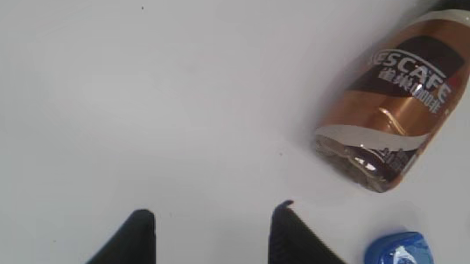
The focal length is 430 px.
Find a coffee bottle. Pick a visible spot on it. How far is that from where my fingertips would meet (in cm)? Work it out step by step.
Where the fingertips would meet: at (212, 240), depth ≈ 12.0 cm
Coffee bottle: at (382, 123), depth ≈ 23.8 cm
Ahead = object depth - fingertip depth = 23.8 - 12.0 = 11.8 cm
Right of the fingertips ≈ 9.5 cm
Down from the fingertips ≈ -3.3 cm
Straight-line distance = √(ahead² + right² + down²) = √(11.8² + 9.5² + (-3.3)²) = 15.5 cm
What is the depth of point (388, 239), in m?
0.284
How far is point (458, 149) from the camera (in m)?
0.297
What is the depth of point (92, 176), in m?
0.285
